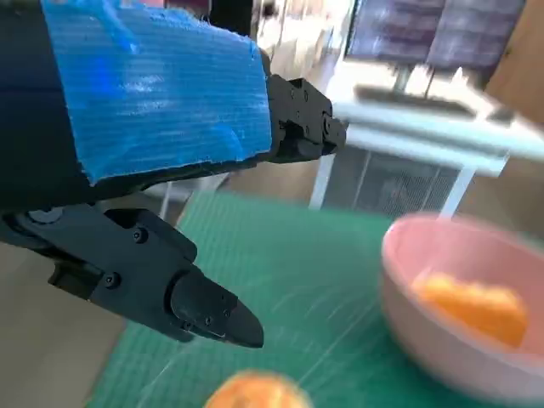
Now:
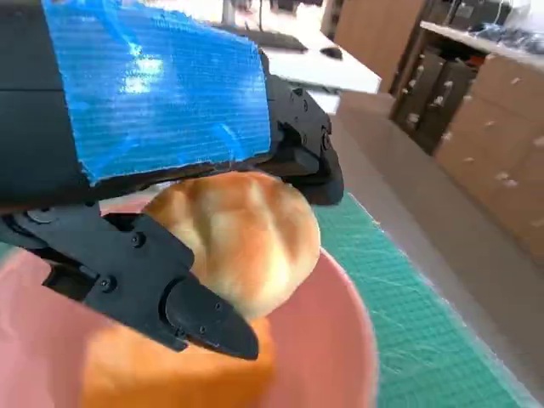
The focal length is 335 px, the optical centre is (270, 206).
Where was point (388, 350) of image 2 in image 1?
out of view
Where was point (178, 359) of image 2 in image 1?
[469, 294]
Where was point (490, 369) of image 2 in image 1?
out of view
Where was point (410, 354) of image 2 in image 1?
out of view
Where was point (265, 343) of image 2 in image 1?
[516, 302]
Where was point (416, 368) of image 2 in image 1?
out of view
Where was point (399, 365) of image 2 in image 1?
out of view
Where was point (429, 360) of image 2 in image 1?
out of view
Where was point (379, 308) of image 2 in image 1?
out of view
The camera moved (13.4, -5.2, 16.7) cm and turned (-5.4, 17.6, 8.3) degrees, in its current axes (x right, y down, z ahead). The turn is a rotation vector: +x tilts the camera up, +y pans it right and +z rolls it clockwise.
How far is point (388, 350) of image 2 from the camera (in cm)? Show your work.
In image 1: out of view, so can't triangulate
Depth ≈ 28.6 cm
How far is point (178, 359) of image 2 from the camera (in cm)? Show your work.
In image 1: (469, 294)
Lens distortion: small
Without the rotation = (469, 294) rotated by (5.4, -17.6, -8.3) degrees = (353, 234)
Parallax in x = 353 - 178 = 175 px
Pixels from centre = 353 - 270 = 83 px
Depth = (focal length * move right - pixels from centre * move ahead) / parallax = (335 * 13.4 - 83 * 16.7) / 175 = (4489 - 1386.1) / 175 = 3102.9 / 175 = 17.7 cm
